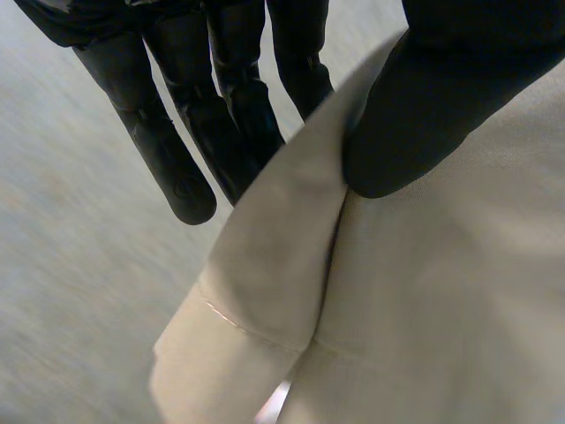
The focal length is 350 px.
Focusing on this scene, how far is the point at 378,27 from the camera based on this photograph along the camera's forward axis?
0.743 meters

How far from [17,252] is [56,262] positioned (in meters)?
0.056

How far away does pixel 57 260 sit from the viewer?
0.545 metres

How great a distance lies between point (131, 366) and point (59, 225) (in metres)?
0.260

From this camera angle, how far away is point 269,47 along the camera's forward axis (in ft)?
2.167

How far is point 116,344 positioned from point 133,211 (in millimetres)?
224

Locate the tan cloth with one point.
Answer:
(414, 299)

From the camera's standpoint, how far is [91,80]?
0.562 metres

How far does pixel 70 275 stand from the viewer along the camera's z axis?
55.0cm

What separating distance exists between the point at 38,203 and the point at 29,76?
0.197 m

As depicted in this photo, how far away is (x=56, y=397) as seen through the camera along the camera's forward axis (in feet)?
1.783

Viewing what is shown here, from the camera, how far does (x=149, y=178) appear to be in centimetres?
59.0

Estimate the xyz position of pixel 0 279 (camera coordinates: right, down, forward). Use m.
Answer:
(-0.428, 0.098, 0.520)

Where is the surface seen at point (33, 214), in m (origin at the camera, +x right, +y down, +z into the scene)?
(-0.388, -0.001, 0.534)

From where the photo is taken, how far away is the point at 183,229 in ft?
1.992
